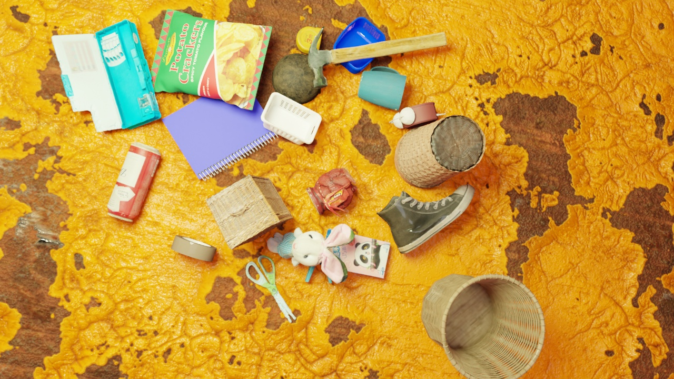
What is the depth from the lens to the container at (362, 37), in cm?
115.7
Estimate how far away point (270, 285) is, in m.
1.104
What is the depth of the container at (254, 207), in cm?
103.3
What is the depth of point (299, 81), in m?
1.106
